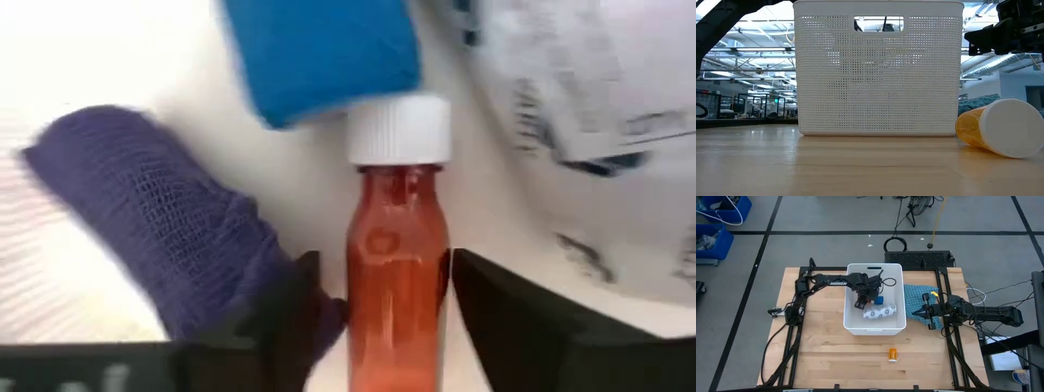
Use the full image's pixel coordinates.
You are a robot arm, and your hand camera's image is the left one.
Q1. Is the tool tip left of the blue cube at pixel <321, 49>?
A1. no

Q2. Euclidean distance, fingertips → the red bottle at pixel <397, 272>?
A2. 2 centimetres.

